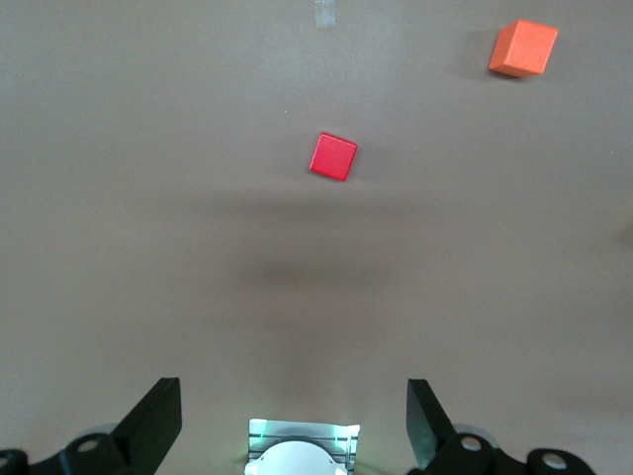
Which one, up or down in the camera frame, makes the tool point straight at the red block? Answer in a sentence.
I'd say up.
lateral offset of the red block from the gripper fingers? Tell me briefly.
Just about 29 mm to the right.
Would the gripper still be short of the red block after advancing 700 mm in the direction it points? Reply YES or NO.
NO
